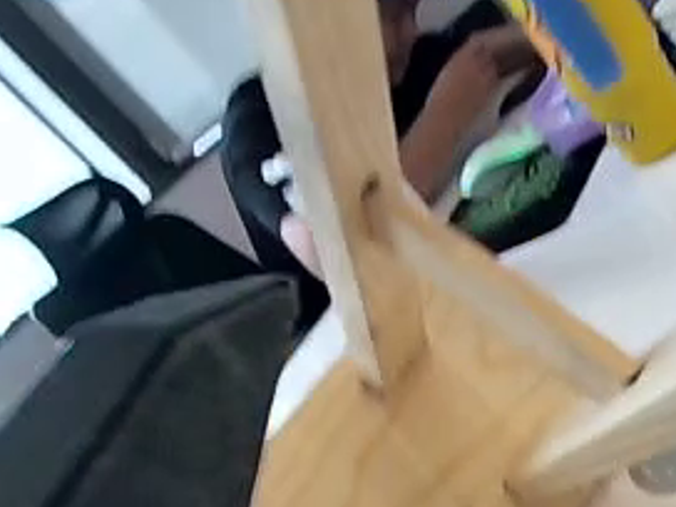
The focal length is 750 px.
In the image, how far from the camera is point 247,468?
0.09 metres

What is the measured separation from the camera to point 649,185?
1.831 ft

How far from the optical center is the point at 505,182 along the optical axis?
0.82 metres

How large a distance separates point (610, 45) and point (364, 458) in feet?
1.25

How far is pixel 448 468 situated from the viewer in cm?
31.7

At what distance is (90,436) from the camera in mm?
68

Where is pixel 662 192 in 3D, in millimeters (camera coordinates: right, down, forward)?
(240, -46, 529)

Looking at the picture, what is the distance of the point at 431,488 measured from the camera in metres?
0.31

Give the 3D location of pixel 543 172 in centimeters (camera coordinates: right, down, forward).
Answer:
(21.2, -8.5, 76.0)

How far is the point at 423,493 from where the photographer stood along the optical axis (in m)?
0.31

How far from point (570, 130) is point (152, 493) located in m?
0.71

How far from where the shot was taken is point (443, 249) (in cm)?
24.6

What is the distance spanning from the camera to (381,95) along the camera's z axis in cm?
22.7

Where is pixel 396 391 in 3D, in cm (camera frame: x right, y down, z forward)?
(2.5, 5.9, 32.1)
